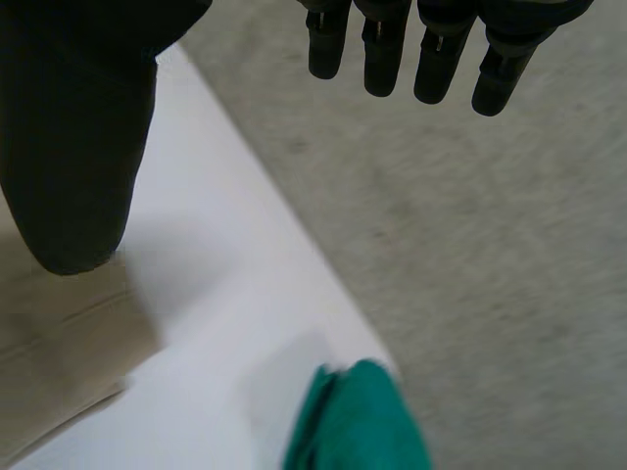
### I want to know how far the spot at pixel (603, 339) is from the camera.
Close to 61.8 cm.

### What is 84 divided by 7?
84 divided by 7 is 12.

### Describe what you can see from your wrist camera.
My black fingers reach in from the top of the view, above a white tabletop with a mottled grey floor beyond it. A blurry tan item lies at the left, and something green that looks like fabric is at the bottom. The table's edge runs diagonally across the picture.

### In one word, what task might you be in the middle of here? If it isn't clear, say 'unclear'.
Unclear

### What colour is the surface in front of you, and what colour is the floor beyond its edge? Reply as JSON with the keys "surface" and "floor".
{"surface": "white", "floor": "grey"}

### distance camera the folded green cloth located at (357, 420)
Close to 32.1 cm.

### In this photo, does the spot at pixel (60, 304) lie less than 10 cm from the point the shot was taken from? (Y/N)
N

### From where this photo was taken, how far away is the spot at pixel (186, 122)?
The camera is 50.1 cm from the spot at pixel (186, 122).

